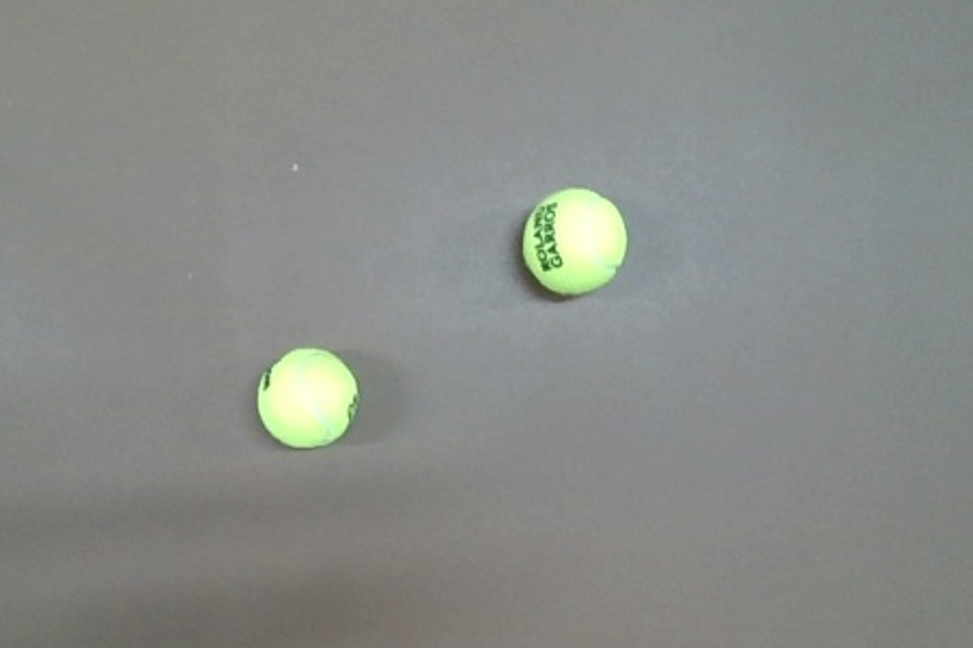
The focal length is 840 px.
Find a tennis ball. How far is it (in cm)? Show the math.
Location: (306, 392)
Edge pixels: (259, 398), (356, 398)
Size in the image = 356 - 259 = 97 px
True size ~ 6.4 cm
Distance = focal length * true size / size in the image = 840 * 6.4 / 97 = 55.4 cm
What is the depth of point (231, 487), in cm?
61.3
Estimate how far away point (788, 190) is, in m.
0.584
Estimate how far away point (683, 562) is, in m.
0.612
